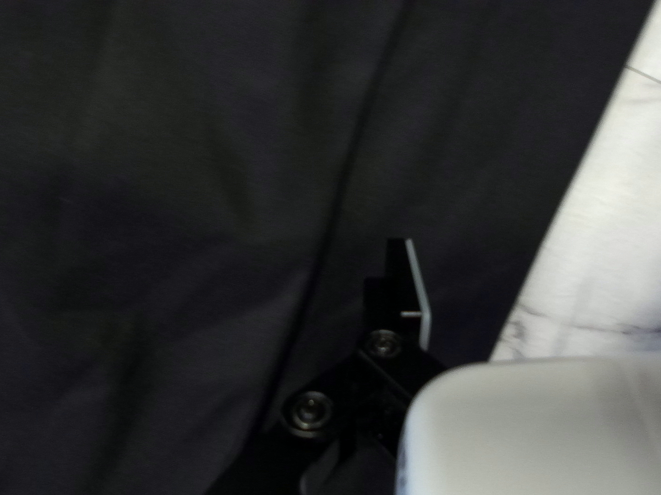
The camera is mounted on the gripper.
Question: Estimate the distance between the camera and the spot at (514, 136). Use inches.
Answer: 7.0 in

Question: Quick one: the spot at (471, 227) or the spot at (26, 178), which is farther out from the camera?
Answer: The spot at (471, 227)

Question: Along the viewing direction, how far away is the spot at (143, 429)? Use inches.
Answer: 7.2 in

